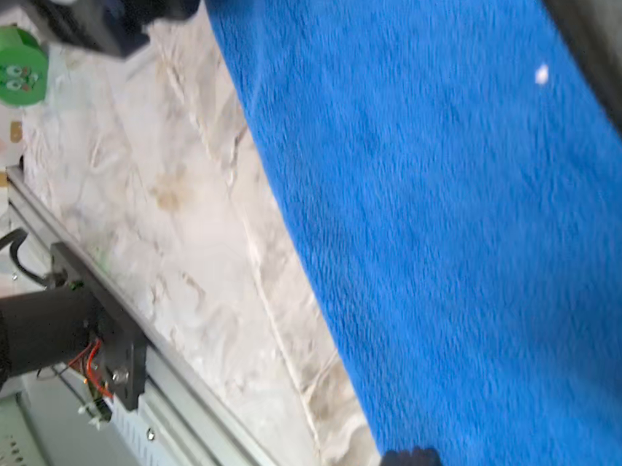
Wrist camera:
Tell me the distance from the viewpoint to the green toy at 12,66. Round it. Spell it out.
eighteen inches
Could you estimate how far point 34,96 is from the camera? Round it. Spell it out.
nineteen inches
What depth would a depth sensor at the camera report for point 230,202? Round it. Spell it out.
ten inches
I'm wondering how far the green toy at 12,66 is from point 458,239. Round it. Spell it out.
nineteen inches
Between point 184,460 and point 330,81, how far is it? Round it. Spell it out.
eleven inches
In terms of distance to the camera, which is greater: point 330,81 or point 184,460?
point 184,460
